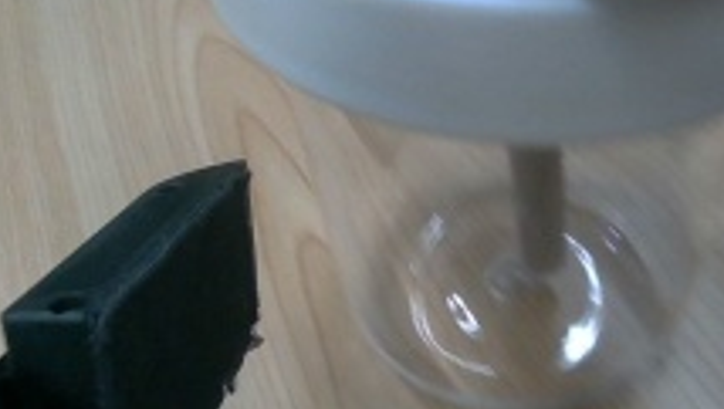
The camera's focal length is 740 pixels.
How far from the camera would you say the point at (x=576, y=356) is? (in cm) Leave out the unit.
14.6
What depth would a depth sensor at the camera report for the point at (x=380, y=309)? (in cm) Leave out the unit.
16.0
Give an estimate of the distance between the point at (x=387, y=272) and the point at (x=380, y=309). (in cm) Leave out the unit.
0.9
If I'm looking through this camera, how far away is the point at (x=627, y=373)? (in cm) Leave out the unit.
14.3
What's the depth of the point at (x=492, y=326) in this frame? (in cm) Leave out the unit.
15.3
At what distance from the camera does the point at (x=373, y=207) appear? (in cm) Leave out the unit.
17.9
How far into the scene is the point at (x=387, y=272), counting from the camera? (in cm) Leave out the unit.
16.6
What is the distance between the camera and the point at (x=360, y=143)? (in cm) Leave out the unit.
19.5
